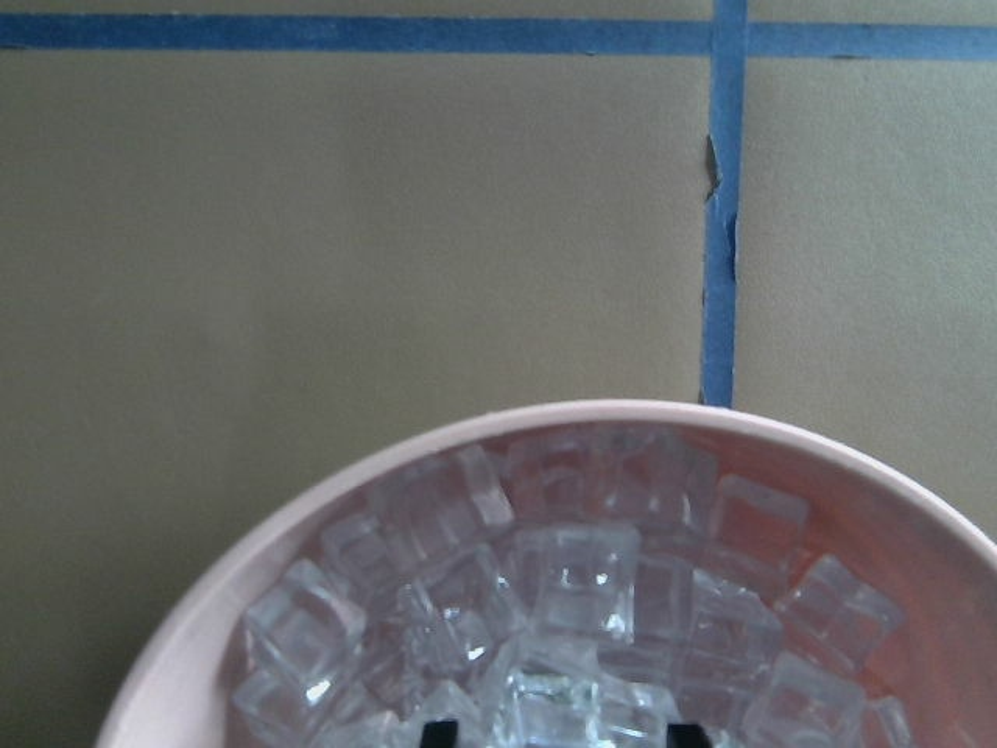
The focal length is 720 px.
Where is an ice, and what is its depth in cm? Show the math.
Location: (838, 619)
Opposite edges: (797, 584), (873, 649)
Size in the image = sqrt((873 - 797)^2 + (649 - 584)^2) = 100 px
Real size ≈ 2.4 cm
Depth = focal length * real size / size in the image = 720 * 2.4 / 100 = 17.3 cm
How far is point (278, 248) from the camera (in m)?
0.218
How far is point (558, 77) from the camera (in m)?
0.215
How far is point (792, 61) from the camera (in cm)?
21.6
